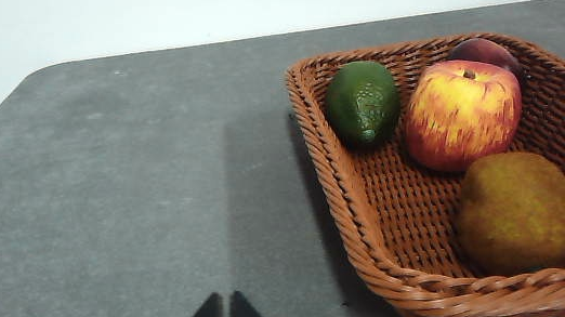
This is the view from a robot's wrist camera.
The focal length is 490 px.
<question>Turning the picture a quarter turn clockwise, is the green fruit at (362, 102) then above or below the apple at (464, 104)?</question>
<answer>above</answer>
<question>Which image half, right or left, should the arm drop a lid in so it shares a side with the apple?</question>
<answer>right</answer>
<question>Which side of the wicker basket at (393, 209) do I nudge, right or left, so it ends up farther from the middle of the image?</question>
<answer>left</answer>
